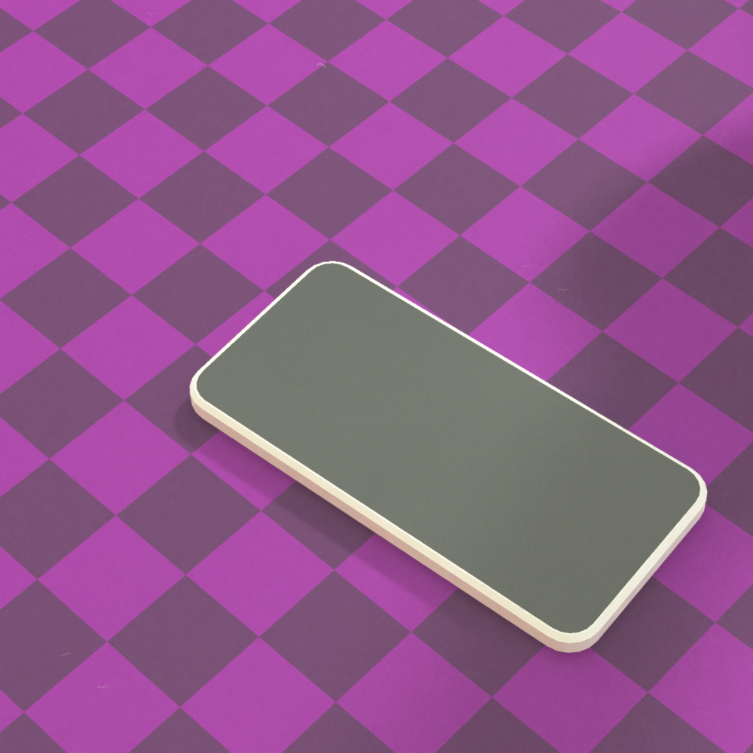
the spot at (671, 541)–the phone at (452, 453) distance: 6.6 cm
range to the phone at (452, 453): 54.2 cm
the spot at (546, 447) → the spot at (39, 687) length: 15.4 cm
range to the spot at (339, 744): 49.6 cm
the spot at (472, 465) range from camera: 54.0 cm
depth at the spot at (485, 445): 54.4 cm
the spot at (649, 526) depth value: 52.6 cm
